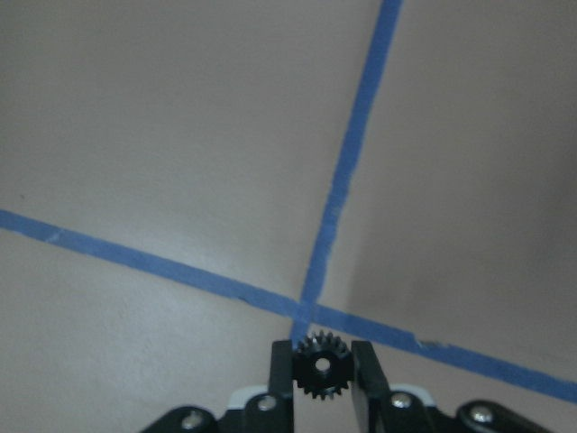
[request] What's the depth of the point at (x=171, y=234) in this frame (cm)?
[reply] Somewhere near 22.0cm.
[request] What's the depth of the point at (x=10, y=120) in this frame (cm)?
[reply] Somewhere near 22.9cm.
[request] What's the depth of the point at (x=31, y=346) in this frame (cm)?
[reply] Somewhere near 22.9cm.
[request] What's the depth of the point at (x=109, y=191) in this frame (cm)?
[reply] Somewhere near 22.4cm.
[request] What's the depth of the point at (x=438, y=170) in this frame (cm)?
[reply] Somewhere near 20.6cm.
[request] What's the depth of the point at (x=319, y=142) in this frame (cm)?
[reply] Somewhere near 21.2cm.
